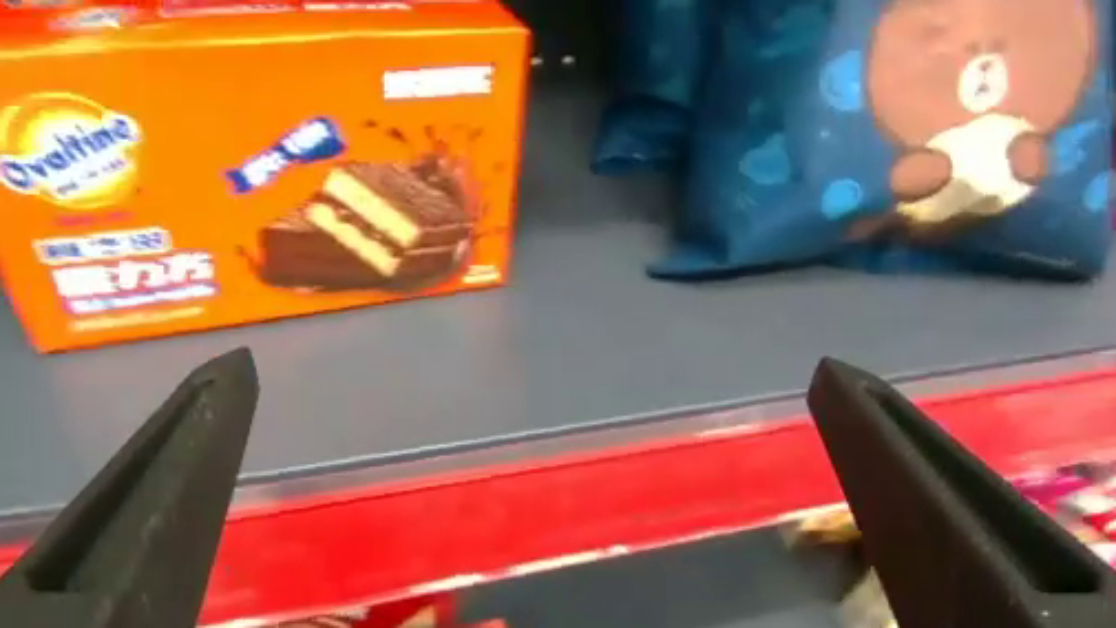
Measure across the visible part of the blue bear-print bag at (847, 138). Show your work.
Physical span ≈ 15.5 cm
Edge pixels: (695, 138), (1111, 140)
Span in pixels = √((1111 − 695)² + (140 − 138)²) = 416 px
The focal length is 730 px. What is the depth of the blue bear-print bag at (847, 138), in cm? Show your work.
Depth = focal length × physical span ÷ span in pixels = 730 × 15.5 ÷ 416 = 27.2 cm
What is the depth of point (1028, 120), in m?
0.267
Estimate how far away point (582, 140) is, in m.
0.392
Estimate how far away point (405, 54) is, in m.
0.222
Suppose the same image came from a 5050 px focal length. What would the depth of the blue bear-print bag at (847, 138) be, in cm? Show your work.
Depth = focal length × physical span ÷ span in pixels = 5050 × 15.5 ÷ 416 = 188.2 cm
